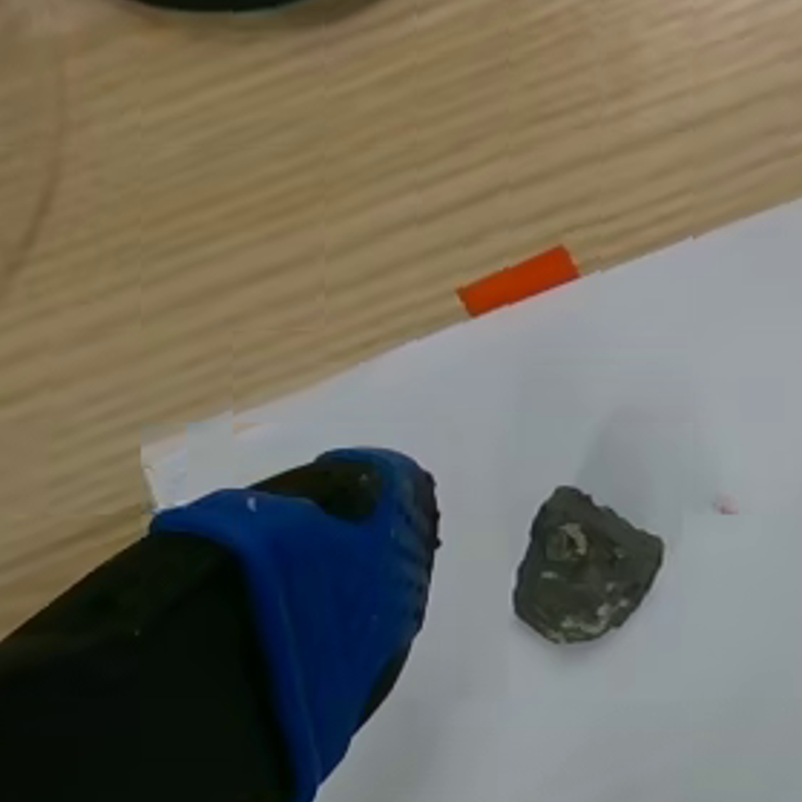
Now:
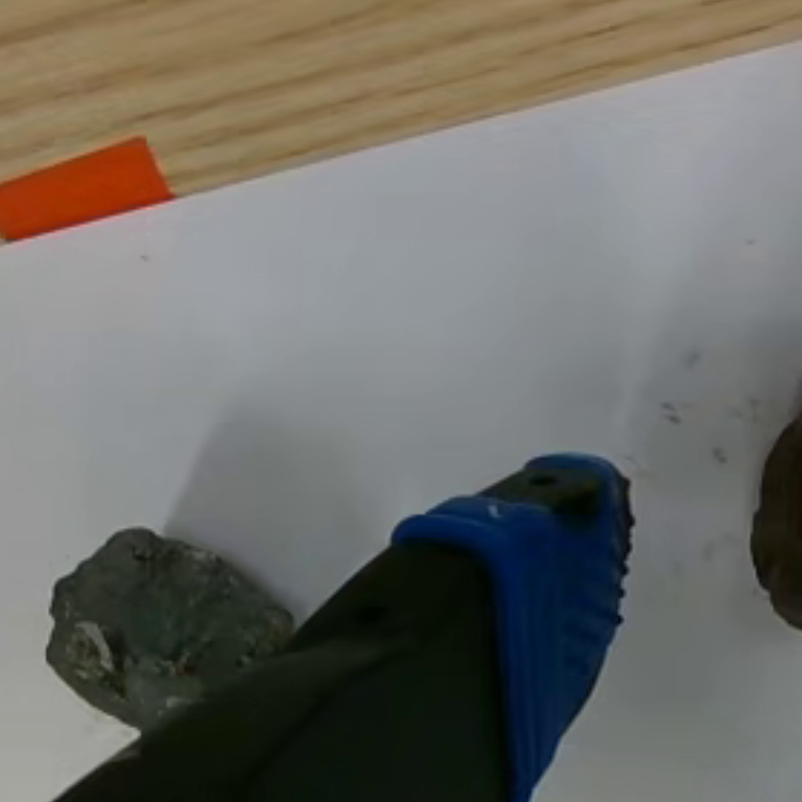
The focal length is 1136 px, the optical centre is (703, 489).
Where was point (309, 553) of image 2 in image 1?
[663, 498]
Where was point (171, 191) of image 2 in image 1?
[579, 273]
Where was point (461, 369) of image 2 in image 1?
[763, 365]
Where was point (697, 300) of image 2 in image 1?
out of view
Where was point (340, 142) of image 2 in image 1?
[686, 233]
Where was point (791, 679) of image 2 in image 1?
out of view
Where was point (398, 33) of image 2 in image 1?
[719, 166]
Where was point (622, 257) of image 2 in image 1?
out of view
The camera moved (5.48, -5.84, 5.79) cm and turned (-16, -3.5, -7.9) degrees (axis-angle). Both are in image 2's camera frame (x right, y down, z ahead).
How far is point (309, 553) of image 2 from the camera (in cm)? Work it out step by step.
Same point in image 1: (663, 498)
Lens distortion: small
With the camera's turn undone = (663, 498) rotated by (16, 3.5, 7.9) degrees = (754, 173)
Parallax in x = 754 - 309 = 445 px
Pixels from centre = 754 - 703 = 51 px
Depth = (focal length · move right - pixels from centre · move ahead) / parallax = (1136 · 5.48 - 51 · 5.79) / 445 = (6225.28 - 295.29) / 445 = 5929.99 / 445 = 13.3 cm
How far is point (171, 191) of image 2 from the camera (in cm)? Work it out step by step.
Same point in image 1: (579, 273)
Lens distortion: small
With the camera's turn undone = (579, 273) rotated by (16, 3.5, 7.9) degrees = (697, -94)
Parallax in x = 697 - 171 = 526 px
Pixels from centre = 697 - 703 = -6 px
Depth = (focal length · move right - pixels from centre · move ahead) / parallax = (1136 · 5.48 - (-6) · 5.79) / 526 = (6225.28 - (-34.74)) / 526 = 6260.02 / 526 = 11.9 cm
